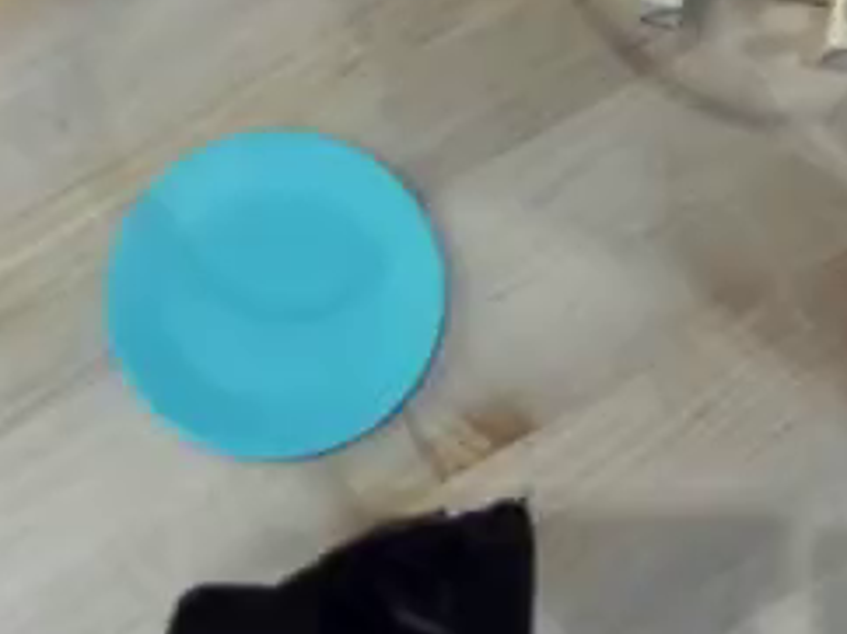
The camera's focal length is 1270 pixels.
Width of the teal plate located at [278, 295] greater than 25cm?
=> No.
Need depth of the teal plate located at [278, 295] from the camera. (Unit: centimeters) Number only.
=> 44
